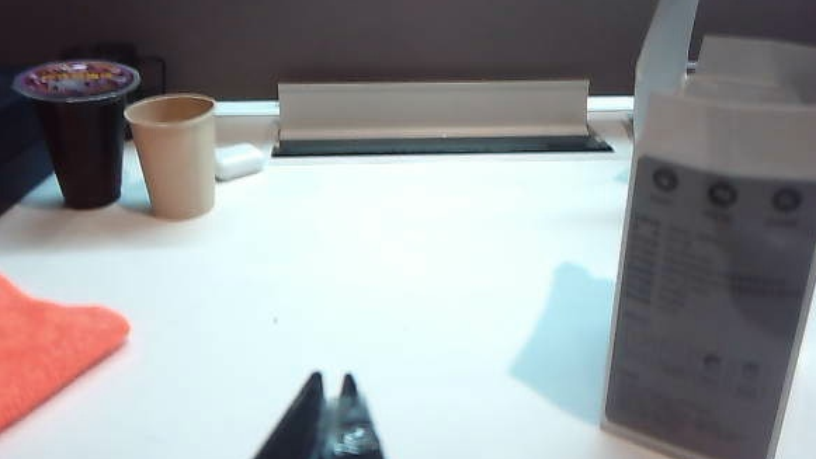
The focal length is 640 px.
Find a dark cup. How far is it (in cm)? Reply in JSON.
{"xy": [76, 94], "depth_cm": 51.7}
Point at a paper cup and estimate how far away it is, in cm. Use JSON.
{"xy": [173, 127], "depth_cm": 51.1}
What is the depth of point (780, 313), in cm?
27.5
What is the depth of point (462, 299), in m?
0.45
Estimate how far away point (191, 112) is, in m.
0.57
